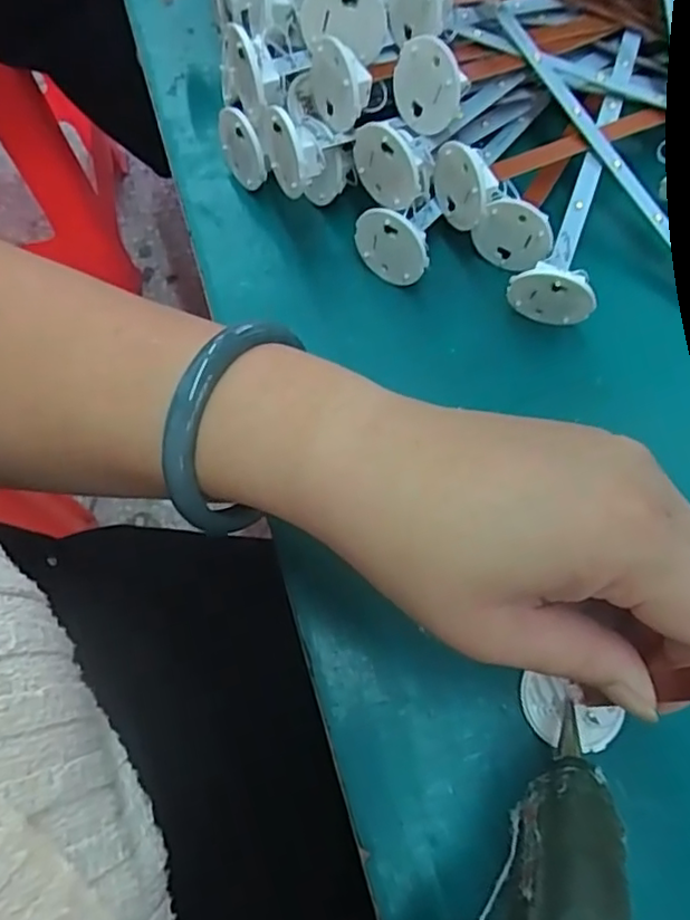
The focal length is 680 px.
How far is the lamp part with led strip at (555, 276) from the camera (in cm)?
33.7
